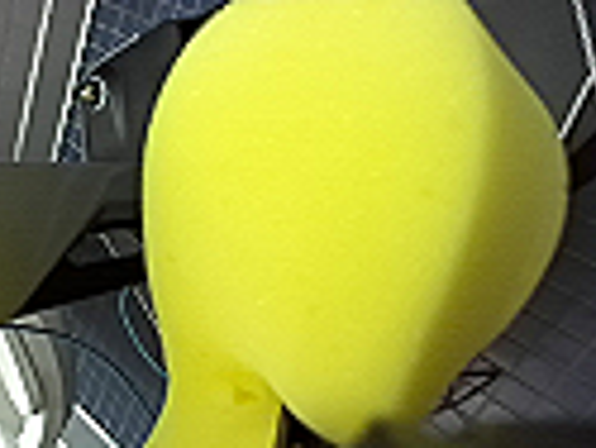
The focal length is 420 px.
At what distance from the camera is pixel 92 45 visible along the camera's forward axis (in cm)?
94.7

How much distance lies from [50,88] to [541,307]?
3.844 ft

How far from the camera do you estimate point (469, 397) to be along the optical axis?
2.351ft

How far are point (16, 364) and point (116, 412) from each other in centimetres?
59.6

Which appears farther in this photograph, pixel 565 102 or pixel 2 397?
pixel 2 397

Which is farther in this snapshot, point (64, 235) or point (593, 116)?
point (593, 116)

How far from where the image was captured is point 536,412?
686 millimetres

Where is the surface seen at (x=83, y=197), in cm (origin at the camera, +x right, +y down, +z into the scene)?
(-11.8, -1.4, 21.7)

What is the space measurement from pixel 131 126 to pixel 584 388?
2.533 feet

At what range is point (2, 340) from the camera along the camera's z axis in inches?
23.03

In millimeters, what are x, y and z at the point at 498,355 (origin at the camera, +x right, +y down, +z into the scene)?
(317, 210, 700)

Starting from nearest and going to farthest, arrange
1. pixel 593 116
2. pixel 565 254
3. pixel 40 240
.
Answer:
pixel 40 240 < pixel 593 116 < pixel 565 254

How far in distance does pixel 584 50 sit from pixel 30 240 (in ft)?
1.444

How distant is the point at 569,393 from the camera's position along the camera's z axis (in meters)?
0.670

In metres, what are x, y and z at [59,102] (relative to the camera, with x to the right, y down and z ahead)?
(-0.613, -0.314, 1.010)

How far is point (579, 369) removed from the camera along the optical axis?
0.663m

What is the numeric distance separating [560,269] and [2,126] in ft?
4.123

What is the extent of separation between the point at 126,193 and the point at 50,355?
1.655 ft

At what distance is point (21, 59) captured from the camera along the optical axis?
982 mm

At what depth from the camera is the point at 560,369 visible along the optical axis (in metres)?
0.671

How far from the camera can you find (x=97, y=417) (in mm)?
1127

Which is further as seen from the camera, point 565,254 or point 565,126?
point 565,254

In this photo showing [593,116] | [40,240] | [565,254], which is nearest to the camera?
[40,240]
